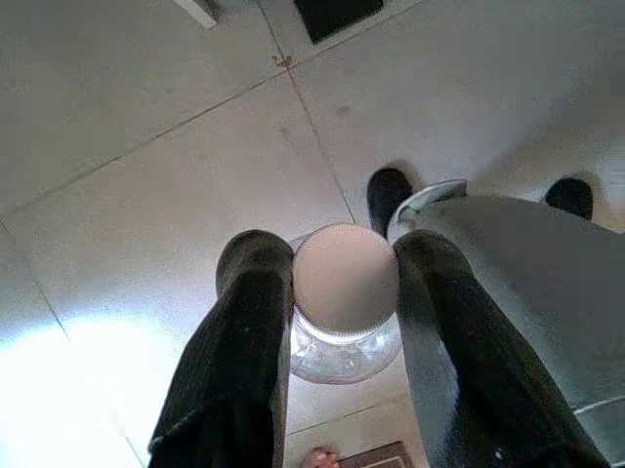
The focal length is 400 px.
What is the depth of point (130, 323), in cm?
72.4
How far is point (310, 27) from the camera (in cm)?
58.5
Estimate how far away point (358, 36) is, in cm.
60.0
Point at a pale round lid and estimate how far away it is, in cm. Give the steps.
Pixel: (346, 277)
Edge pixels: (345, 224), (345, 332)
Apparent size = 332 - 224 = 108 px
True size ≈ 2.6 cm
Depth = focal length · true size / apparent size = 400 · 2.6 / 108 = 9.6 cm
